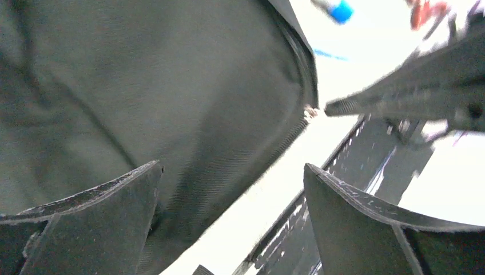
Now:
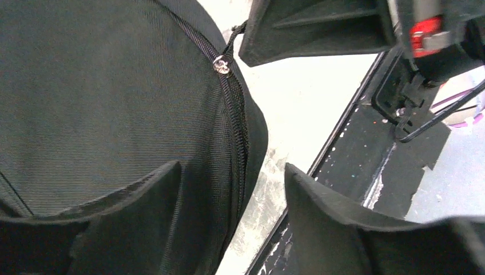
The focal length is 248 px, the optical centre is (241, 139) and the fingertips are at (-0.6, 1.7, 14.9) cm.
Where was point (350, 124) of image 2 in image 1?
[364, 127]
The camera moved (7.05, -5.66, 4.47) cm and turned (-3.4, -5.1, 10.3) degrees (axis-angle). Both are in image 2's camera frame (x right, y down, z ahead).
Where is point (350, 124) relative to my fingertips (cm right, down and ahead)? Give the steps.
Same point in image 1: (364, 127)
Lens distortion: small
Without the rotation = (364, 127) rotated by (3.4, 5.1, -10.3) degrees = (388, 86)
Disparity in x = 388 − 350 = 38 px
Pixels from centre = 388 − 241 = 147 px
Depth = (focal length × move right − pixels from centre × move ahead) ÷ disparity = (248 × 7.05 − 147 × 4.47) ÷ 38 = (1748.4 − 657.09) ÷ 38 = 1091.31 ÷ 38 = 28.7 cm
Right of the camera = (x − centre x) × depth ÷ focal length = (350 − 241) × 28.7 ÷ 248 = 12.6 cm
Down from the camera = (y − centre y) × depth ÷ focal length = (124 − 139) × 28.7 ÷ 248 = -1.7 cm
From the fingertips = (right, down, depth) − fingertips = (12.6, -1.7, 28.7) − (-0.6, 1.7, 14.9) = (13.2, -3.4, 13.8) cm
Would the fingertips close on that exact spot? no
